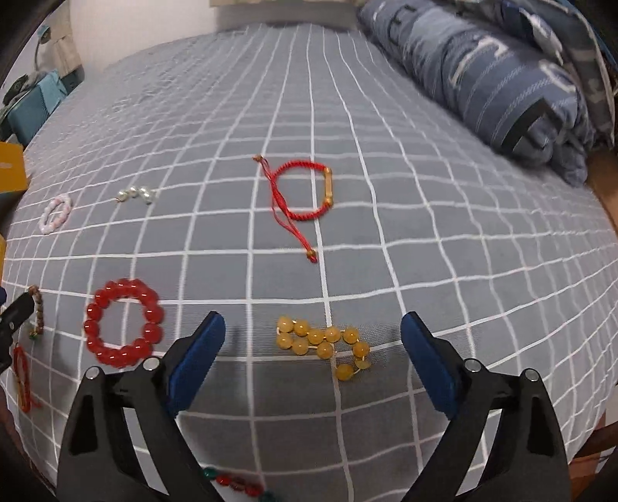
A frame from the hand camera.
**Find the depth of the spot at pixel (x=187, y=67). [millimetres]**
465 mm

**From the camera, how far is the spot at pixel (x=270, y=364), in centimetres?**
12.7 cm

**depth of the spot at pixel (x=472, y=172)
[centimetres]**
22.8 cm

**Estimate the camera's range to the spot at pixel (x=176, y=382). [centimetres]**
6.2 cm

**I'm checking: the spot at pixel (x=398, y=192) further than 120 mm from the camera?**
yep

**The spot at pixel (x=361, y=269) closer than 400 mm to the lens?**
yep

